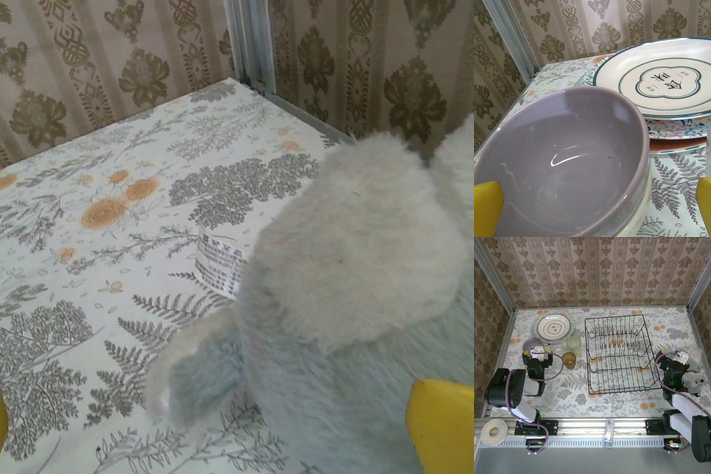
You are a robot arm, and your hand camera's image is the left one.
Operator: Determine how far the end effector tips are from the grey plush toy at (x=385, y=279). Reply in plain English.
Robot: Something like 61 millimetres.
